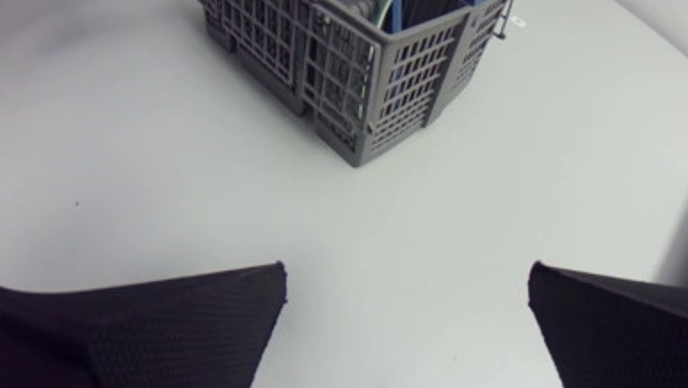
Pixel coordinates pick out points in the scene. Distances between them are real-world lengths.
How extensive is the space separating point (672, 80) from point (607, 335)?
544 mm

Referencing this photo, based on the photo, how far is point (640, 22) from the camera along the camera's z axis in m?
0.468

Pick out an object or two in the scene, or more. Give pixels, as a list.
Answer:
- basket [349,2]

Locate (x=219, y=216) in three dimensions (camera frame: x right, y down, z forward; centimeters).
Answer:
(-8.2, 1.5, 25.7)

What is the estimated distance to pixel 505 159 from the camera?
29.9 centimetres

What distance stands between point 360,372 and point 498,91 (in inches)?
10.44

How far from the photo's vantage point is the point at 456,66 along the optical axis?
25.2 cm

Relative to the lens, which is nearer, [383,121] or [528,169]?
[383,121]

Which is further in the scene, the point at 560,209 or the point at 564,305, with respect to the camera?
the point at 560,209

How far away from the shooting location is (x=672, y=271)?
0.254 m

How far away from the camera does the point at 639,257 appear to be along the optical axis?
0.260 m

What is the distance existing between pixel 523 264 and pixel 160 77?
1.063ft

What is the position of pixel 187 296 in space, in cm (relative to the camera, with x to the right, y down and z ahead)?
(-2.8, 1.8, 6.6)

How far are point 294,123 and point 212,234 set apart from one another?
0.103m

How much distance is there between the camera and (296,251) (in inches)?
9.83

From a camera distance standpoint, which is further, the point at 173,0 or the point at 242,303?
the point at 173,0

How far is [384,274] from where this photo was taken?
0.246 metres

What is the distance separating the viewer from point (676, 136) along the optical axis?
340mm
